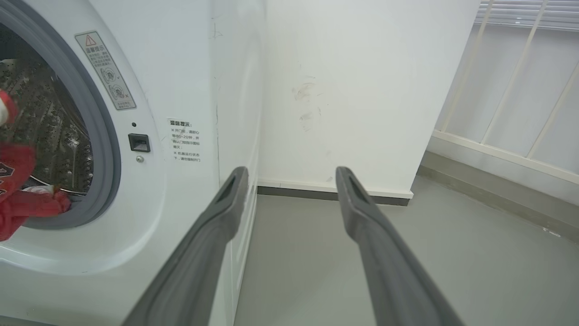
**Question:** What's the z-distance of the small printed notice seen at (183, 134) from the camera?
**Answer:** 24.6 cm

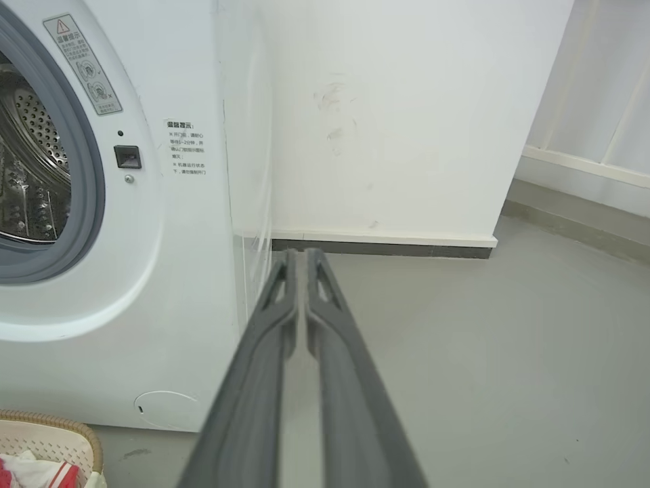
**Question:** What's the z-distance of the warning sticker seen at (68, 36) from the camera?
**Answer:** 27.3 cm

